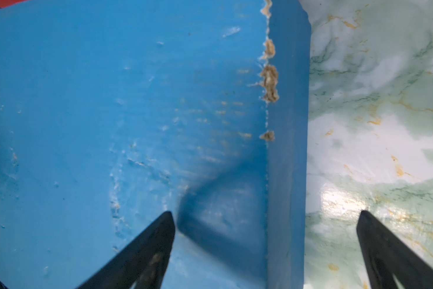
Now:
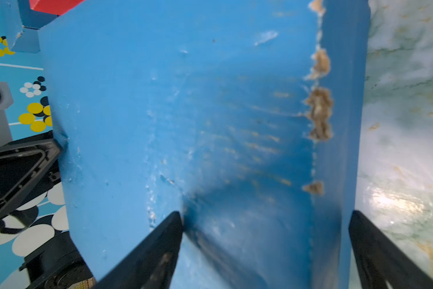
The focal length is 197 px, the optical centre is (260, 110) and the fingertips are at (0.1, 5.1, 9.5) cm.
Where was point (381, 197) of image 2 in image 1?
[335, 191]
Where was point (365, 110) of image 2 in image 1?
[322, 119]
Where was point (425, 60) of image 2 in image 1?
[364, 81]
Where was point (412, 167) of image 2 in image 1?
[357, 164]
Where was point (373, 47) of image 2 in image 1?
[328, 68]
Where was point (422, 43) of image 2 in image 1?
[362, 68]
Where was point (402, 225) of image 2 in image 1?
[351, 212]
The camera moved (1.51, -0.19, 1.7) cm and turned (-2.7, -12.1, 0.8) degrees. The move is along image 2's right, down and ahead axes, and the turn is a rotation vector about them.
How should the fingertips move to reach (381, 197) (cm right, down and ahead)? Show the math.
Match in image 1: (335, 191)
Lens distortion: small, but non-square pixels can throw off triangulation
Estimated depth ≈ 15.1 cm
Right of the camera ≈ 9.3 cm
Down from the camera ≈ 6.3 cm
From the fingertips = (right, down, depth) - fingertips = (9.3, 6.3, 15.1) - (0.1, 5.1, 9.5) = (9.2, 1.2, 5.6) cm
Is that point where the fingertips would close? no
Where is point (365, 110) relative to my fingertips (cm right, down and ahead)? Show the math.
Match in image 1: (322, 119)
Lens distortion: small
Corrected for the turn = (322, 119) rotated by (2.7, 12.1, -0.8) degrees = (372, 109)
Shift in x = 372 - 365 = 7 px, too small to triangulate
Estimated depth ≈ 15.0 cm
Right of the camera = (x - centre x) * depth / focal length = (365 - 260) * 15.0 / 197 = 8.0 cm
Down from the camera = (y - centre y) * depth / focal length = (110 - 110) * 15.0 / 197 = 0.0 cm
From the fingertips = (right, down, depth) - fingertips = (8.0, 0.0, 15.0) - (0.1, 5.1, 9.5) = (7.9, -5.1, 5.5) cm
Is that point where the fingertips would close? no
